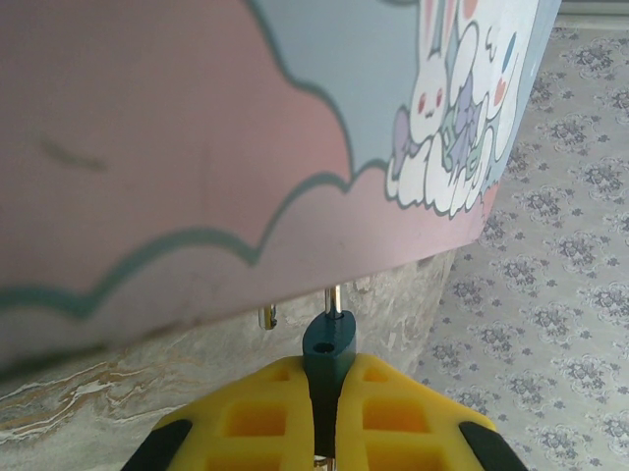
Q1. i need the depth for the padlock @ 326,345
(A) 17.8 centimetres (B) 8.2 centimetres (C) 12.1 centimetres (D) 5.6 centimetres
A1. (B)

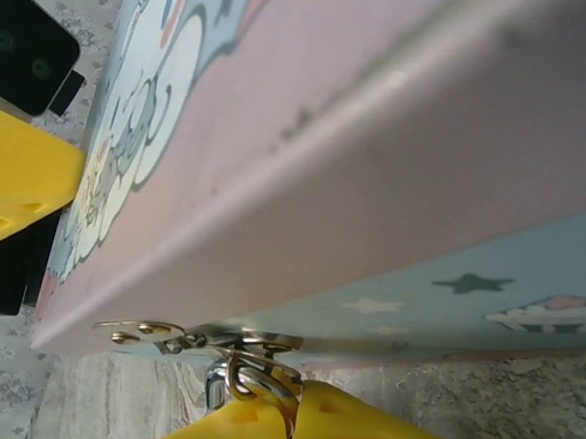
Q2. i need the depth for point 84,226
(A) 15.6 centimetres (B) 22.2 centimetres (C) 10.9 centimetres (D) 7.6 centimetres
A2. (C)

